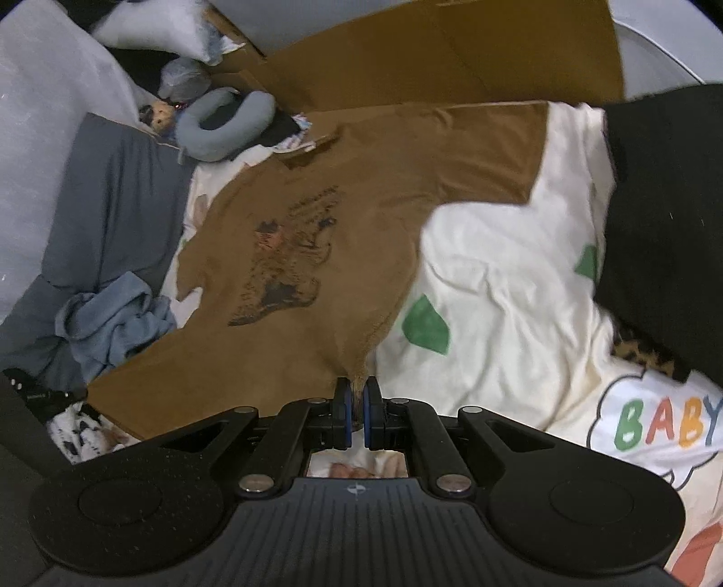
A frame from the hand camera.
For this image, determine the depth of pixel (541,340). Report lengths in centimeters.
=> It's about 30.5 cm away.
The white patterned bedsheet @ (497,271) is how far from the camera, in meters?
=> Around 0.364 m.
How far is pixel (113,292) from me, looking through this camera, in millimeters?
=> Roughly 715 mm from the viewpoint.
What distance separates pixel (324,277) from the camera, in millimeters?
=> Around 500 mm.
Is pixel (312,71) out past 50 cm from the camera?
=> yes
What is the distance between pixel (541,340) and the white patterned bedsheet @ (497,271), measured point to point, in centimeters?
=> Approximately 9.8 cm.
